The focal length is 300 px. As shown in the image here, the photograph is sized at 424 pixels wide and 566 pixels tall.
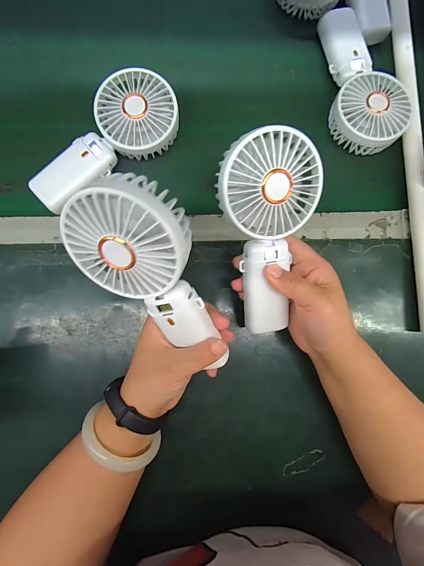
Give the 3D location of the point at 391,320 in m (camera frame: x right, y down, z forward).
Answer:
(0.215, 0.045, 0.359)

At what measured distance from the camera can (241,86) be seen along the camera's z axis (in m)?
0.390

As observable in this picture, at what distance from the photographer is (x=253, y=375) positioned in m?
0.347

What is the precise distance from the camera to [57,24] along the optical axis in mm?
359

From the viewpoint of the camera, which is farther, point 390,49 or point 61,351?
point 390,49

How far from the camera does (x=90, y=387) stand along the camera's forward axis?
0.328 meters

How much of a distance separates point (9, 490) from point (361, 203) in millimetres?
529

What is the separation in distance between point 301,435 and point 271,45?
48.7 cm

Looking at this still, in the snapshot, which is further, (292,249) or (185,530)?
(185,530)

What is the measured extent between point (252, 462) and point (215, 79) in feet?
1.536

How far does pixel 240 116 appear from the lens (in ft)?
1.288

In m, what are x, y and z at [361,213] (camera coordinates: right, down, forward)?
(0.184, -0.086, 0.370)

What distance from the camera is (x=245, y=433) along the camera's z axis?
341 millimetres

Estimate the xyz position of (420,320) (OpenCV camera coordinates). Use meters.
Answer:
(0.245, 0.044, 0.352)

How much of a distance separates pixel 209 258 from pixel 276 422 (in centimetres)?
20.5

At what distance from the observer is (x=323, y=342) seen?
272mm

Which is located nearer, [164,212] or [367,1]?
[164,212]

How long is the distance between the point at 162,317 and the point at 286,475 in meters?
0.244

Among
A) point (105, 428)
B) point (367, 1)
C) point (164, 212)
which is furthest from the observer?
point (367, 1)

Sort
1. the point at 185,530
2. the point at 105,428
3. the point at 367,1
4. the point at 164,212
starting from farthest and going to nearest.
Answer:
1. the point at 367,1
2. the point at 185,530
3. the point at 105,428
4. the point at 164,212

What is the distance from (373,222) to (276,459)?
11.97 inches

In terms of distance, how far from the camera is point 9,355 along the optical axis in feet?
1.048

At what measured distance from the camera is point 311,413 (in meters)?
0.348
